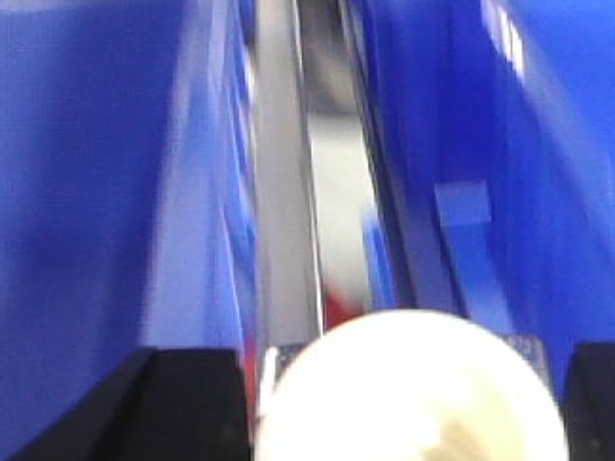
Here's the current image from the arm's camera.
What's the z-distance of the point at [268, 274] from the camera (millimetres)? 541 mm.
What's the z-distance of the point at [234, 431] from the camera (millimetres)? 105 mm.
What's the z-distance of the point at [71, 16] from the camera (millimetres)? 506 mm.
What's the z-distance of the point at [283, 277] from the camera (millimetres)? 541 mm.
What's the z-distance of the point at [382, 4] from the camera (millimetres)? 526 mm.
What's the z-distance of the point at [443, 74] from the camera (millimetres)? 541 mm.
